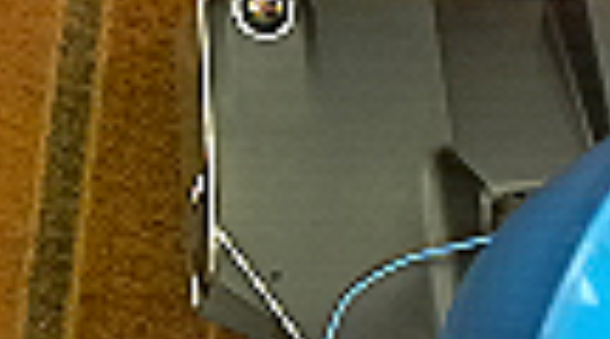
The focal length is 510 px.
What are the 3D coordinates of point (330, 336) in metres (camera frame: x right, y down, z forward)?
(0.020, 0.131, 0.395)

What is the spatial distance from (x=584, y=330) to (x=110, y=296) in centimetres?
65.0

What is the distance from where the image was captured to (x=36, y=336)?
26.53 inches

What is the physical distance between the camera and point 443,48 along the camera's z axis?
516mm

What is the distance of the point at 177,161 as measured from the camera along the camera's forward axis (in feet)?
2.37

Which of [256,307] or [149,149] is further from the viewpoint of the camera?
[149,149]

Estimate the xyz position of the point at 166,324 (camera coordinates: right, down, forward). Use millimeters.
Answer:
(-188, 213, 706)

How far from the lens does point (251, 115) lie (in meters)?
0.45

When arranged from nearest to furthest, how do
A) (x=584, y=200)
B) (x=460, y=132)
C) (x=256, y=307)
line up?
(x=584, y=200) → (x=256, y=307) → (x=460, y=132)

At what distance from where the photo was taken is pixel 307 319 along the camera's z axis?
15.80 inches

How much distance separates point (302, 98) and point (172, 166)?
31.9 cm

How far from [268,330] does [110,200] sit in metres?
0.38

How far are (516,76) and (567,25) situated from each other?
0.334ft

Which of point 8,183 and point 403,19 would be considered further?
point 8,183

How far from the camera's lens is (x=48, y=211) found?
688 millimetres

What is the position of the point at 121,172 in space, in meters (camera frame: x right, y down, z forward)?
(-0.246, 0.004, 0.709)

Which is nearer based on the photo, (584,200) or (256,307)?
(584,200)

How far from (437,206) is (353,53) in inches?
6.38

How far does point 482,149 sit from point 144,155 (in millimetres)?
452

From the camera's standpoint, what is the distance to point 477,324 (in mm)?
131

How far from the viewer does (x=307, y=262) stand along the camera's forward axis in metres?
0.42

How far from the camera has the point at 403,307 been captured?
1.349 feet

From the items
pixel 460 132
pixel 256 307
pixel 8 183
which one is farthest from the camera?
pixel 8 183
